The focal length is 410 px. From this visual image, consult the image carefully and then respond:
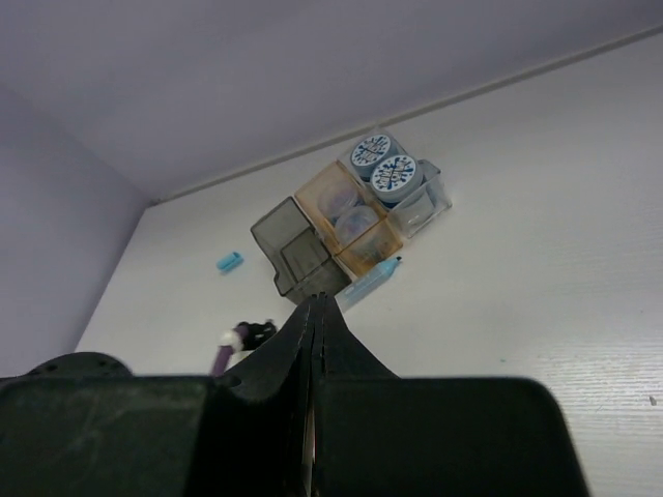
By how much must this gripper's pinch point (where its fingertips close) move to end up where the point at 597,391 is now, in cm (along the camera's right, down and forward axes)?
(22.5, 9.8, 18.8)

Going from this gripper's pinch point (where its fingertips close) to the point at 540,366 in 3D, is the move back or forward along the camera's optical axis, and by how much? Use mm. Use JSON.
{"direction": "forward", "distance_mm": 221}

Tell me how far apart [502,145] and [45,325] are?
2.853 ft

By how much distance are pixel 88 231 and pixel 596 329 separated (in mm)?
942

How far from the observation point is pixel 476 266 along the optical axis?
1.507ft

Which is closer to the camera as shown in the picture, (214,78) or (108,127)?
(214,78)

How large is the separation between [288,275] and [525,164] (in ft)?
1.129

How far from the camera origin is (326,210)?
1.871 ft

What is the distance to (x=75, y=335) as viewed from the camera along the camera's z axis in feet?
2.721

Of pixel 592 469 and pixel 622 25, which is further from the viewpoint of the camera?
pixel 622 25

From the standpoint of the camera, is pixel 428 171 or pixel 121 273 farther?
pixel 121 273

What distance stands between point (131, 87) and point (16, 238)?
1.179 feet

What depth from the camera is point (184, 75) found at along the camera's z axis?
0.716 meters

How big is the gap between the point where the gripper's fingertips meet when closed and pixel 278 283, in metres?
0.398

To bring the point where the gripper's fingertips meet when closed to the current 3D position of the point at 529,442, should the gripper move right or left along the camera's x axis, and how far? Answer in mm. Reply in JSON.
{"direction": "right", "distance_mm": 20}

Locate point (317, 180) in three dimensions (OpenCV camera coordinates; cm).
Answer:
(-2.3, -10.2, 59.3)

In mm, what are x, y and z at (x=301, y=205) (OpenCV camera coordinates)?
(-45, -65, 582)

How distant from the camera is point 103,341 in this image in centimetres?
76.6

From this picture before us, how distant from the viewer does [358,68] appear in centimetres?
66.3

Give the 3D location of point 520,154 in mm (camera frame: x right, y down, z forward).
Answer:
(237, -123, 516)

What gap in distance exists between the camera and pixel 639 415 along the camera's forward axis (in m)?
0.315

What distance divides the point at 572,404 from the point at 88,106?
0.928 m

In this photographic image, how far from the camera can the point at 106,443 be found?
0.100ft

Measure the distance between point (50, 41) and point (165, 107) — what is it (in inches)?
7.91

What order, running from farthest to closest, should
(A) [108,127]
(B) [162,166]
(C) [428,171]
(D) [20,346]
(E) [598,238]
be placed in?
(B) [162,166] > (A) [108,127] > (D) [20,346] > (C) [428,171] > (E) [598,238]

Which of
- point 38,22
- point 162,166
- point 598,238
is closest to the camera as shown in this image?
point 598,238

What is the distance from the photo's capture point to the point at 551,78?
56.5 centimetres
